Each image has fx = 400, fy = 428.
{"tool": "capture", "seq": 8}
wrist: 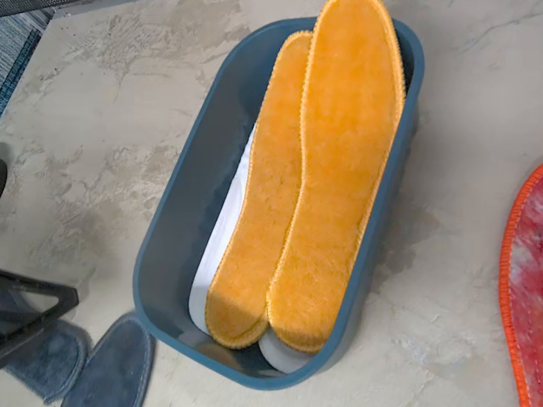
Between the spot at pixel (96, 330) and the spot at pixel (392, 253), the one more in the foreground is the spot at pixel (392, 253).
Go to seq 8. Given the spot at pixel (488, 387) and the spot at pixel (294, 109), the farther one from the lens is the spot at pixel (294, 109).
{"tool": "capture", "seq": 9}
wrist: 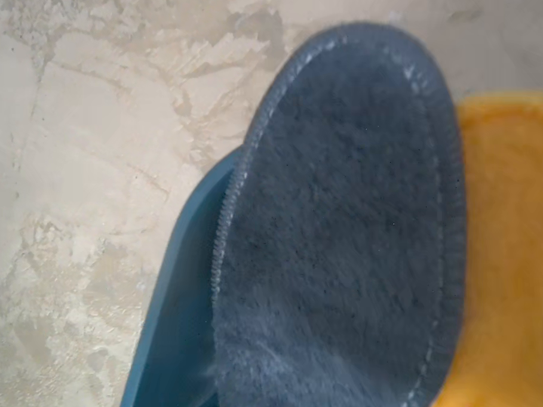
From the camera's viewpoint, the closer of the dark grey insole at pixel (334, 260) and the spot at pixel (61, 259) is the dark grey insole at pixel (334, 260).
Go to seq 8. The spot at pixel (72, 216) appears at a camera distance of 46 cm.
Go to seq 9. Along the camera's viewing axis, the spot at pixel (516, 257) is 11 cm out.
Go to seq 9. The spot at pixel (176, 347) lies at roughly 15 cm from the camera.
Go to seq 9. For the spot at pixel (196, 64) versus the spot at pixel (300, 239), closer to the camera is the spot at pixel (300, 239).
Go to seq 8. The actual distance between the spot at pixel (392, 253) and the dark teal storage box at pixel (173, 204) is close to 17 cm.
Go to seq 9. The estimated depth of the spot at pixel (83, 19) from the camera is 29 cm.
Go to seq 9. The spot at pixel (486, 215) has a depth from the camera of 11 cm.
